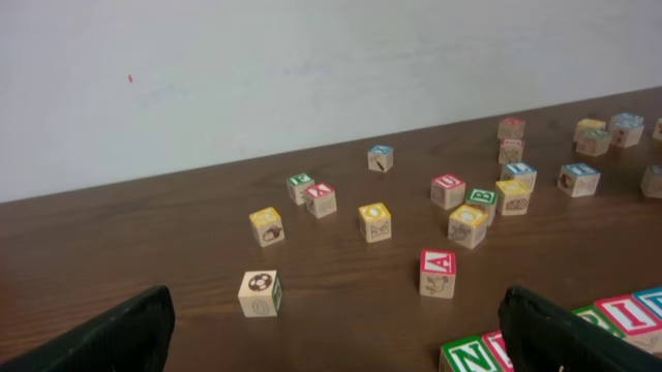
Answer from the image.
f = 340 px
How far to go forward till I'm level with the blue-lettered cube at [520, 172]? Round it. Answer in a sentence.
The fingertips would draw level with the blue-lettered cube at [520, 172] after a forward move of 32cm.
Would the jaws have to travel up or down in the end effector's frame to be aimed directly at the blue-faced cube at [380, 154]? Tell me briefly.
Move down.
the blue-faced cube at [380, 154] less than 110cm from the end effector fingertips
yes
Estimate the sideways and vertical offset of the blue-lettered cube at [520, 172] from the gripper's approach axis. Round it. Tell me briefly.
The gripper should go 24cm right and 10cm down.
